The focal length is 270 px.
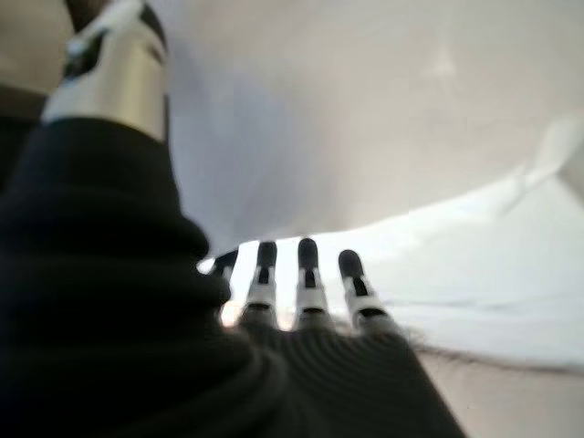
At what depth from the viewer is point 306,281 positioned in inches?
4.71

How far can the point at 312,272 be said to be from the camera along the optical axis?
0.13 m

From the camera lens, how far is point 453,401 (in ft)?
2.25

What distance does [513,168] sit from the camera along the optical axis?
223 millimetres

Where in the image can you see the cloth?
(365, 119)

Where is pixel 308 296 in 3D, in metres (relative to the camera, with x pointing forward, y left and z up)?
(0.111, -0.017, -0.031)

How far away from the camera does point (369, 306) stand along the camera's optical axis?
0.10m

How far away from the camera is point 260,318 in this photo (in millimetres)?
97

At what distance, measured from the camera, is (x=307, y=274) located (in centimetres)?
12.4

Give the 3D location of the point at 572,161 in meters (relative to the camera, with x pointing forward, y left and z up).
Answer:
(0.230, -0.267, 0.053)

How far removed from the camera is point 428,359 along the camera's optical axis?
2.544 feet
